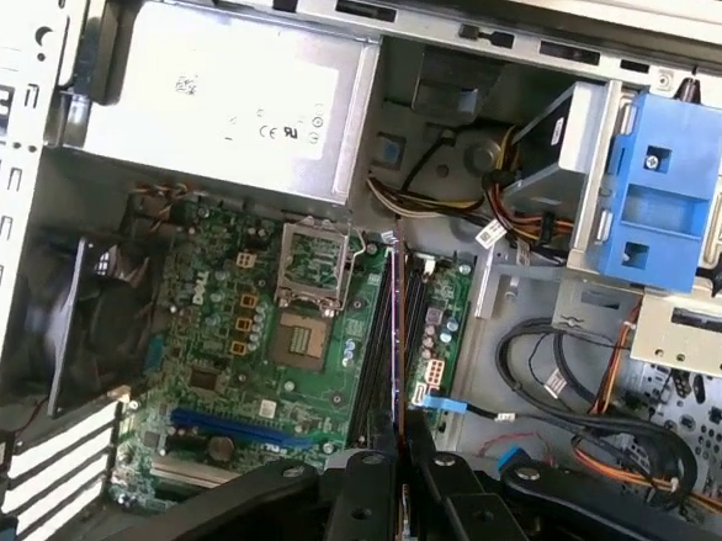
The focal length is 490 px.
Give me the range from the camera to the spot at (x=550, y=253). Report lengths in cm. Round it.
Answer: About 35 centimetres from the camera.
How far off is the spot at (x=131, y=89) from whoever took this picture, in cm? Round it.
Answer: About 23 centimetres.
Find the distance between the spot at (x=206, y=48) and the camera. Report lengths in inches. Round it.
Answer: The depth is 9 inches.
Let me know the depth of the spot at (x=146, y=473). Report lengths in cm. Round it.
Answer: 38 centimetres or so.
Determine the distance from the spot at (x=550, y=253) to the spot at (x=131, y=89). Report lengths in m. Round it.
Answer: 0.28 metres or so.
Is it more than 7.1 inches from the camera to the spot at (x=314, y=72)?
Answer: Yes.
